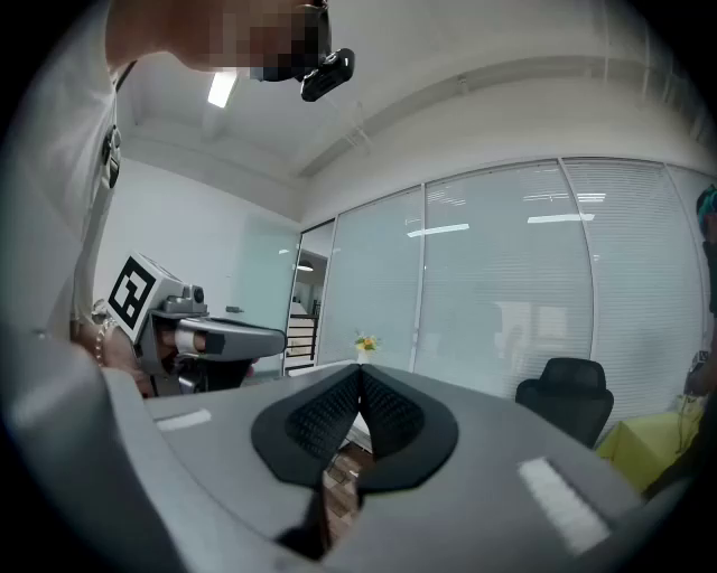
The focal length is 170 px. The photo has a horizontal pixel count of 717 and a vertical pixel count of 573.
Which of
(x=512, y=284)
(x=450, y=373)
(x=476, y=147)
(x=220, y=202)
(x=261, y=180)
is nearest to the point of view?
(x=512, y=284)

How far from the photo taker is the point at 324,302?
1884 mm

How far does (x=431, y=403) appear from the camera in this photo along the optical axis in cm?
6.1

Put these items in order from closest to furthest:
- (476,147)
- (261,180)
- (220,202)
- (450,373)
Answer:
(450,373) < (476,147) < (220,202) < (261,180)

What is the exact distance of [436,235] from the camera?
1171 mm

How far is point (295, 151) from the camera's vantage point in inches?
86.14

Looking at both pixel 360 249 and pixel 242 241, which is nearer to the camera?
pixel 360 249

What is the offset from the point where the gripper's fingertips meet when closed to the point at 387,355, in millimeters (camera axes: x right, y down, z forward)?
(211, 529, 1125)

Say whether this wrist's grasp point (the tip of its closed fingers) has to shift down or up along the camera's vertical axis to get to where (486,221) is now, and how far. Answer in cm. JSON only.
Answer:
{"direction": "up", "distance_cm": 44.3}

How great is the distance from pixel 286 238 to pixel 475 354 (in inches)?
107.10

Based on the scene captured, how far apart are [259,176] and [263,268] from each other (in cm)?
140.8

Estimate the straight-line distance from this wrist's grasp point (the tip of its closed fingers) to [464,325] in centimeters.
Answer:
107.1

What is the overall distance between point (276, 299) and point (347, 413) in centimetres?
265.1

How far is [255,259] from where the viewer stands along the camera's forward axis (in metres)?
2.172

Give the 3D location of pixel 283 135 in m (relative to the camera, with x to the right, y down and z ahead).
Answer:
(-1.111, -2.094, 1.891)

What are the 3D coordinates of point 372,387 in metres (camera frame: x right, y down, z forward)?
(0.007, 0.064, 0.090)

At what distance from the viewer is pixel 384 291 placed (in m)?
1.375

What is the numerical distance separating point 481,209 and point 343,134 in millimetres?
2016

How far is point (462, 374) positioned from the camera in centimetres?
86.2

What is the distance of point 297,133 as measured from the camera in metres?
1.879

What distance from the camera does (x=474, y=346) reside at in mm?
860

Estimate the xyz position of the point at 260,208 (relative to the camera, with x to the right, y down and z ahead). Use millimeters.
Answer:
(-1467, -1046, 2166)

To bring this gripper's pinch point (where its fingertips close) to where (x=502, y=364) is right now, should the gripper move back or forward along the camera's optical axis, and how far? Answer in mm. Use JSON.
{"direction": "forward", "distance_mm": 620}

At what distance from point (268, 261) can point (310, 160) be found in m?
1.713

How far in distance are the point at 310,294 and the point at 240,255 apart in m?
1.212

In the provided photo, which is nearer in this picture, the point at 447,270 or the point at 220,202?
the point at 447,270

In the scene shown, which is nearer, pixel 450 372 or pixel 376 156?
pixel 450 372
